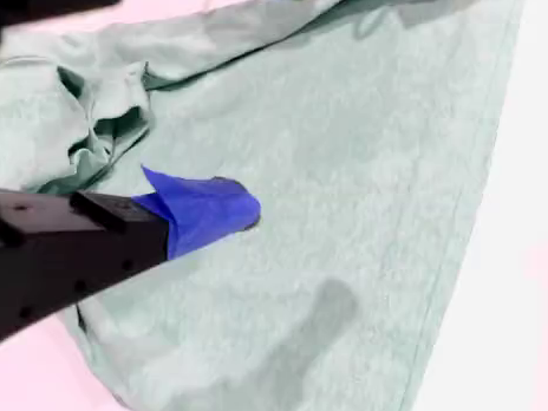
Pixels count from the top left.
Seen from the camera, pixel (x=542, y=145) lies at a depth of 0.172m.
The camera's distance to pixel (x=534, y=348) comes out to 0.144m.
Pixel (x=540, y=115) appears at a camera distance of 0.177m.
The depth of pixel (x=539, y=367) is 0.142m.
By my estimate, pixel (x=540, y=200) is 0.163m from the camera.
